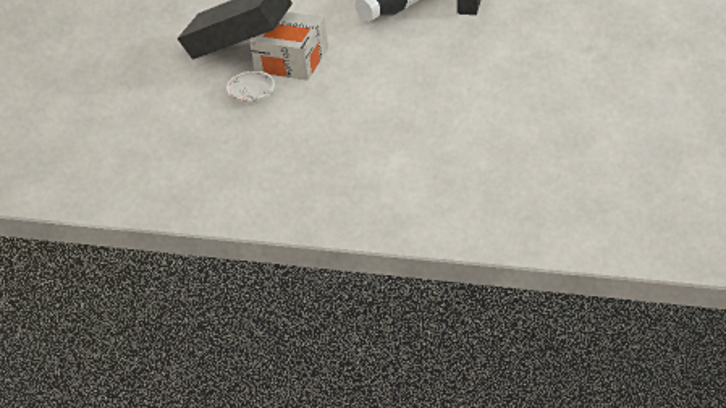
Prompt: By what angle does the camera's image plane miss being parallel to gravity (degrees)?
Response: 44 degrees

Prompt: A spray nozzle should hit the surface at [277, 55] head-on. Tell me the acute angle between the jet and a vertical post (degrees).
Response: 90 degrees

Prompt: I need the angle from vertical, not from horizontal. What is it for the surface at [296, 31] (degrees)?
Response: 90 degrees

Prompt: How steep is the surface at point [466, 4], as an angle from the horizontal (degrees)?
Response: 90 degrees

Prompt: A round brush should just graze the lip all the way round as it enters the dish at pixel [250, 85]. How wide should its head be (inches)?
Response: 2 inches

